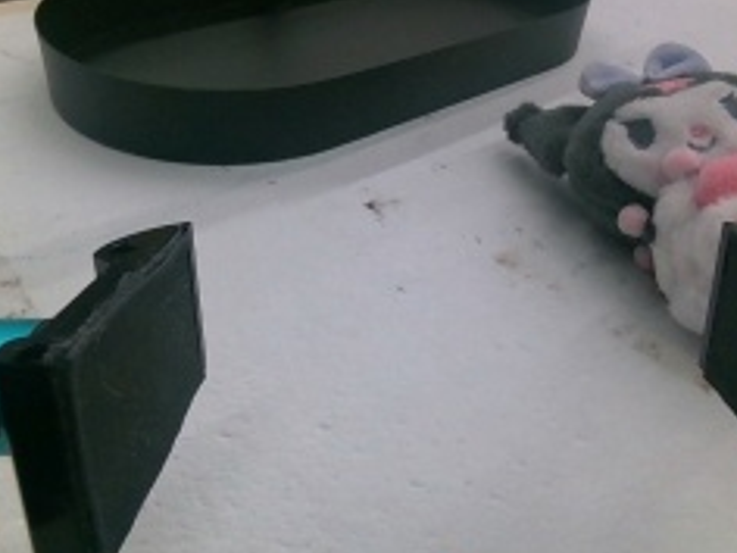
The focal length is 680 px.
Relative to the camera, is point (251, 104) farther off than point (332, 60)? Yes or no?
no
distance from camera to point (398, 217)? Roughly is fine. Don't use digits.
twenty-four centimetres
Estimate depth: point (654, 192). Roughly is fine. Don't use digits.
twenty centimetres
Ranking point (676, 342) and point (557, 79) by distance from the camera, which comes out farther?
point (557, 79)
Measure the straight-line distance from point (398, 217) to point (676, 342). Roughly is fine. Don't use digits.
ten centimetres
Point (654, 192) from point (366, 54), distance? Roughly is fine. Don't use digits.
nineteen centimetres
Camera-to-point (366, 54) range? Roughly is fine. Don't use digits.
thirty-four centimetres
